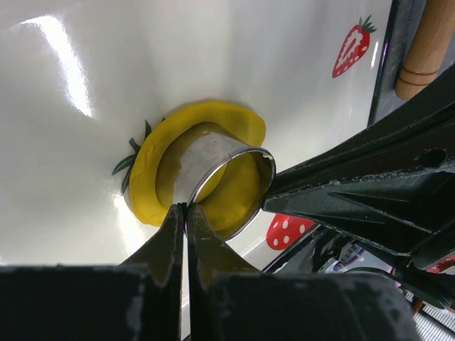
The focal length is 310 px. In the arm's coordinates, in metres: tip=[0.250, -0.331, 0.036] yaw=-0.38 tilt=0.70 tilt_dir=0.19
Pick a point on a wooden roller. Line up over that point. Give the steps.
Wooden roller: pixel (431, 46)
Where the gripper would land: (166, 192)
Gap right in the picture ≈ 0.266 m
Gap up in the picture ≈ 0.052 m
Picture right, in the arm's axes = (cos(yaw), sin(yaw)) = (cos(-0.38), sin(-0.38)) = (0.929, -0.371)
Picture up, in the arm's axes = (-sin(yaw), cos(yaw)) = (0.371, 0.929)
Move = gap right × picture right + gap up × picture up = 0.266 × (0.929, -0.371) + 0.052 × (0.371, 0.929) = (0.266, -0.050) m
New position = tip + move = (0.250, -0.331) + (0.266, -0.050) = (0.516, -0.381) m
Distance to move = √(0.266² + (-0.050)²) = 0.271 m
Lined up to begin with (within 0.02 m)? 0.271 ≥ 0.02, so no
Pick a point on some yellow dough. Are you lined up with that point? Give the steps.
Yellow dough: pixel (242, 123)
Where the gripper would land: (166, 192)
Gap right in the picture ≈ 0.056 m
Gap up in the picture ≈ 0.024 m
Picture right, in the arm's axes = (cos(yaw), sin(yaw)) = (cos(-0.38), sin(-0.38)) = (0.929, -0.371)
Picture up, in the arm's axes = (-sin(yaw), cos(yaw)) = (0.371, 0.929)
Move = gap right × picture right + gap up × picture up = 0.056 × (0.929, -0.371) + 0.024 × (0.371, 0.929) = (0.061, 0.002) m
New position = tip + move = (0.250, -0.331) + (0.061, 0.002) = (0.311, -0.329) m
Distance to move = √(0.061² + 0.002²) = 0.061 m
Lined up (within 0.02 m)? 0.061 ≥ 0.02, so no
